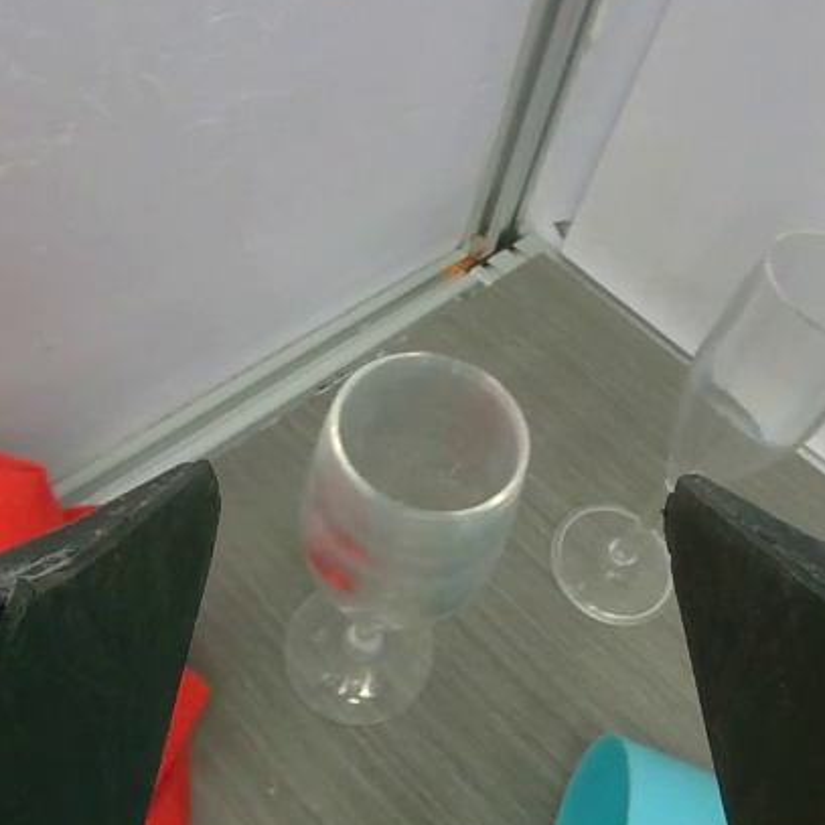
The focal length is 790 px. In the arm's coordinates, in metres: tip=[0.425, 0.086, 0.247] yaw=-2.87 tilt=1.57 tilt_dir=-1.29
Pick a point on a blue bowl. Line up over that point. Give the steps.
Blue bowl: at (639, 819)
Going straight down, the gripper lands at: (313, 788)
Gap right in the image ≈ 0.104 m
Gap up in the image ≈ -0.022 m
Image right, in the arm's axes = (cos(yaw), sin(yaw)) = (cos(-2.87), sin(-2.87)) = (-0.963, -0.268)
Image up, in the arm's axes = (-sin(yaw), cos(yaw)) = (0.268, -0.963)
Move = gap right × image right + gap up × image up = 0.104 × (-0.963, -0.268) + (-0.022) × (0.268, -0.963) = (-0.106, -0.007) m
New position = tip + move = (0.425, 0.086) + (-0.106, -0.007) = (0.319, 0.079) m
Length of the move = √((-0.106)² + (-0.007)²) = 0.106 m
Already lined up (within 0.02 m)? 0.106 ≥ 0.02, so no
